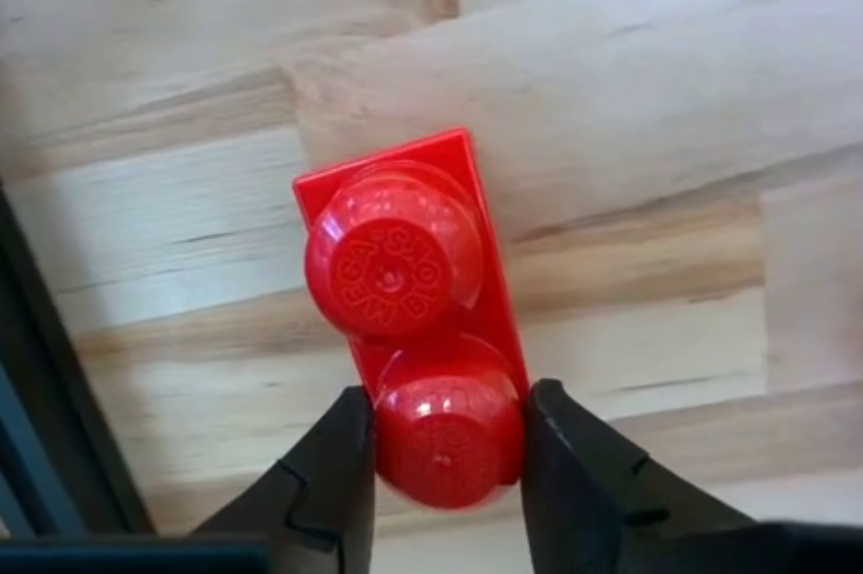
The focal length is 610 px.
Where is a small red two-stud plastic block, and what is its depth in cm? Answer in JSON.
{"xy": [403, 259], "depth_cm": 8.9}
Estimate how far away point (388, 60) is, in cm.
11.1
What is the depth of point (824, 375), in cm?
12.4
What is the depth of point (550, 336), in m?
0.127
